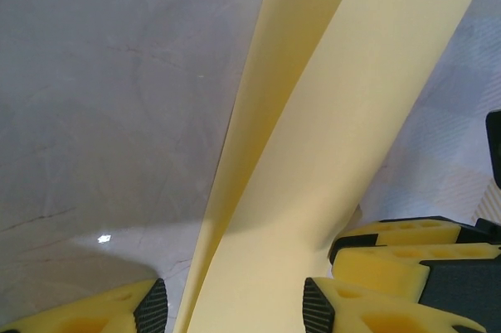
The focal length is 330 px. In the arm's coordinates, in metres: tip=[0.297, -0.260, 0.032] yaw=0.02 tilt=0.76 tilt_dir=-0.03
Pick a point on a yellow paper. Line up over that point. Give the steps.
Yellow paper: at (389, 31)
Spot straight below the gripper: (200, 267)
Offset right in the picture ≈ 0.092 m
Offset up in the picture ≈ 0.064 m
Picture right, in the arm's axes = (cos(yaw), sin(yaw)) = (cos(0.02), sin(0.02)) = (1.000, 0.020)
Picture up, in the arm's axes = (-sin(yaw), cos(yaw)) = (-0.020, 1.000)
Move = offset right × picture right + offset up × picture up = 0.092 × (1.000, 0.020) + 0.064 × (-0.020, 1.000) = (0.091, 0.066) m
Goal = tip + move = (0.297, -0.260) + (0.091, 0.066) = (0.388, -0.194) m
Length of the move = √(0.091² + 0.066²) = 0.112 m
Lined up already (within 0.02 m)? 0.112 ≥ 0.02, so no
